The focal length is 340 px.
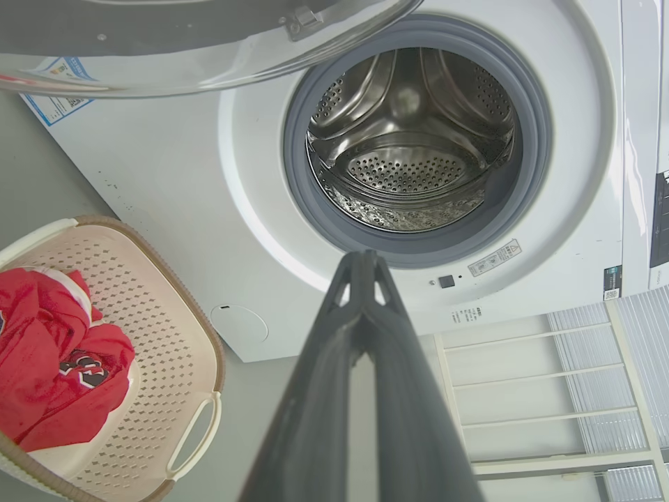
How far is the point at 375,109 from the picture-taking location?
77.1cm

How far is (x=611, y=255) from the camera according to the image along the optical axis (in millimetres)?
446

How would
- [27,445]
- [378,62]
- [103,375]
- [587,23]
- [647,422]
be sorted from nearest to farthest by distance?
[587,23] < [27,445] < [103,375] < [378,62] < [647,422]

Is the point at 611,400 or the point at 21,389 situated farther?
the point at 611,400

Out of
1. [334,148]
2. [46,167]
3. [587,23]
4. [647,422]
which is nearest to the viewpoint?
[587,23]

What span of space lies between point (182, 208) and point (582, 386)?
1.886 m

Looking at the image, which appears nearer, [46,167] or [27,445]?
[27,445]

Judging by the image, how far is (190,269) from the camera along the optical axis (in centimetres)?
61.0

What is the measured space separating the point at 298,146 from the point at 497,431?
1892 millimetres

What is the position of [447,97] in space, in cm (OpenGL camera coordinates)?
(24.5, 33.3, -71.2)

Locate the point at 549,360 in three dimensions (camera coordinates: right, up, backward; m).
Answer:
(1.101, -0.567, -1.662)

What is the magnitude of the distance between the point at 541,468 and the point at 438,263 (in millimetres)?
1676

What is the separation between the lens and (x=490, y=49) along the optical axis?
35.1cm

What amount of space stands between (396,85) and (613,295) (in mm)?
579

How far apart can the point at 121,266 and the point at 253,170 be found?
217 millimetres

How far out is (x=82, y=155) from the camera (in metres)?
0.512

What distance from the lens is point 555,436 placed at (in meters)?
1.580

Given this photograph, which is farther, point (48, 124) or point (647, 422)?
point (647, 422)

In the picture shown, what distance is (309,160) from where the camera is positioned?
1.585 feet

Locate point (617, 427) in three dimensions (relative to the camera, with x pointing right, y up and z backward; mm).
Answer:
(1289, -810, -1424)

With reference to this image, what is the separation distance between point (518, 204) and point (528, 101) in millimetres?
136

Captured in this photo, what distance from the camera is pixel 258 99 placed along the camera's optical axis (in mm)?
432

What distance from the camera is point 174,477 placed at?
0.411 meters
